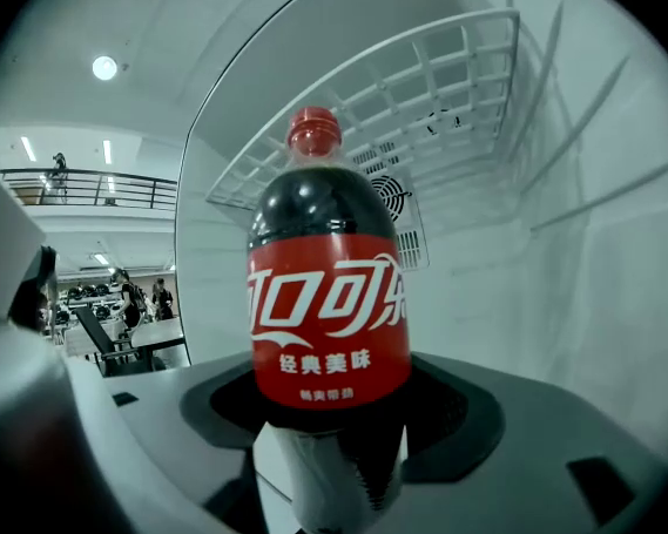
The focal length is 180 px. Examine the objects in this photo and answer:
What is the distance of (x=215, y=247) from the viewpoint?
0.222m

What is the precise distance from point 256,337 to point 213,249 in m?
0.210

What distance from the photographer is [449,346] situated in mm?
203

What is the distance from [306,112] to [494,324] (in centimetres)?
29.0

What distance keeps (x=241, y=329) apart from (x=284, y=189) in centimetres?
23.8

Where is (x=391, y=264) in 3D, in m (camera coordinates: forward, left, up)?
(0.071, -0.024, 0.001)

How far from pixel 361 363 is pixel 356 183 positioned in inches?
2.85

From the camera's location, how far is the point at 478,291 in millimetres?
182

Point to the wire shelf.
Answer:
(419, 75)

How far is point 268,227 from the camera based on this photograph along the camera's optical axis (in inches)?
2.64

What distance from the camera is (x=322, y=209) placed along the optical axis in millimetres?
64

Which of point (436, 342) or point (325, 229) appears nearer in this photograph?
point (325, 229)

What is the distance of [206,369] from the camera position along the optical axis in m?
0.062

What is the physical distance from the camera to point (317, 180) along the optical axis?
6.9cm

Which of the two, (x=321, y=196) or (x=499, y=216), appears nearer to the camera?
(x=321, y=196)

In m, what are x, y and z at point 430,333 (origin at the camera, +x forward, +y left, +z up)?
(0.218, -0.133, -0.093)

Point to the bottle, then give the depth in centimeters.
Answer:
[328, 310], 5.9 centimeters

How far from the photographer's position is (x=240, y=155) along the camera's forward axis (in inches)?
6.02

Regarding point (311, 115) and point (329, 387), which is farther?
point (311, 115)
